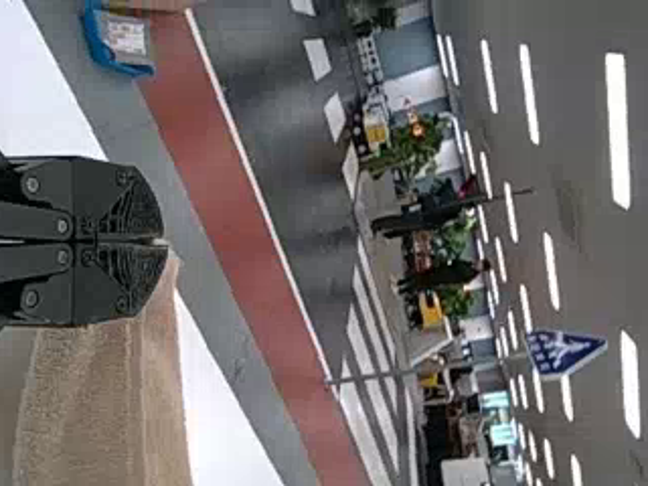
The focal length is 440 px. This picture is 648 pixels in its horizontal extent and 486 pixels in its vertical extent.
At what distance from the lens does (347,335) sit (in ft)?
14.900

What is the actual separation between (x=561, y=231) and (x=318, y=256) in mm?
3633

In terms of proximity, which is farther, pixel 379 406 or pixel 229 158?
pixel 379 406

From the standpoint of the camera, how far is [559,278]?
6343 mm

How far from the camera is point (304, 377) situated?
3.099 meters

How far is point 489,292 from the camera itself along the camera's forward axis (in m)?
10.805

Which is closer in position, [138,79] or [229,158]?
[138,79]

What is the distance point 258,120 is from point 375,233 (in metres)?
4.550

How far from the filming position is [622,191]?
12.442ft

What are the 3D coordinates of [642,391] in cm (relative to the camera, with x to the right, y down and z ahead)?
(316.7, 148.1, 441.3)

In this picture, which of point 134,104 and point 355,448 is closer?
point 134,104

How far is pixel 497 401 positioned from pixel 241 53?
8.873 meters

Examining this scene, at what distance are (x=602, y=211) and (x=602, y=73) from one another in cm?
136.3

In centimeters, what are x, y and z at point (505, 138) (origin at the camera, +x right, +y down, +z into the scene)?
(323.0, -186.6, 789.2)

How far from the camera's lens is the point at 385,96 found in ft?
44.209

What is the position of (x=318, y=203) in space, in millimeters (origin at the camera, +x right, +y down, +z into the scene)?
(-60, -425, 4731)

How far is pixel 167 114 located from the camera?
2079mm

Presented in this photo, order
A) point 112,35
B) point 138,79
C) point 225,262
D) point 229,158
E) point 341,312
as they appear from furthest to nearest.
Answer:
point 341,312 > point 229,158 > point 225,262 > point 138,79 > point 112,35

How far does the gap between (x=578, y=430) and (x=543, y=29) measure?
5.633m

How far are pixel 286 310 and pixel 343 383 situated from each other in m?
1.181

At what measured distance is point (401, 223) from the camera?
7.014 m

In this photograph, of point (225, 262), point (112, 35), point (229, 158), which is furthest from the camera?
point (229, 158)

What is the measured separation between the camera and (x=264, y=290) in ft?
9.054
